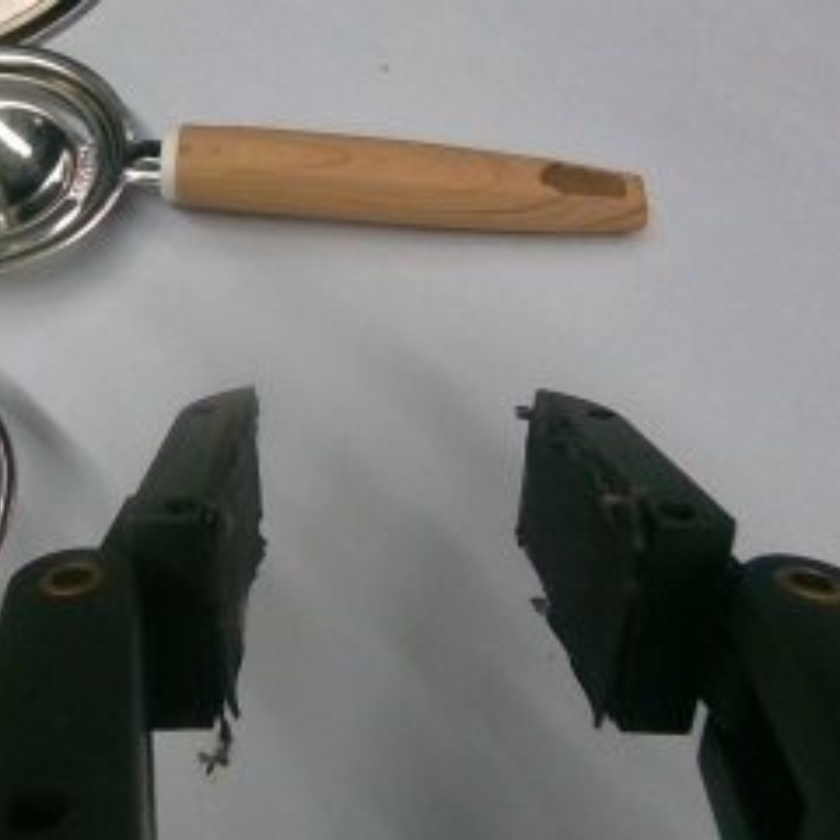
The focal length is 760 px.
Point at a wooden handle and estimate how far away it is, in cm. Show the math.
Location: (250, 169)
Edge pixels: (171, 164), (646, 201)
Apparent size = sqrt((646 - 171)^2 + (201 - 164)^2) = 476 px
True size ≈ 11.9 cm
Depth = focal length * true size / apparent size = 760 * 11.9 / 476 = 19.0 cm
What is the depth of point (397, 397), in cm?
18.1
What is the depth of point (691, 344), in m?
0.190
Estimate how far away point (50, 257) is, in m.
0.192
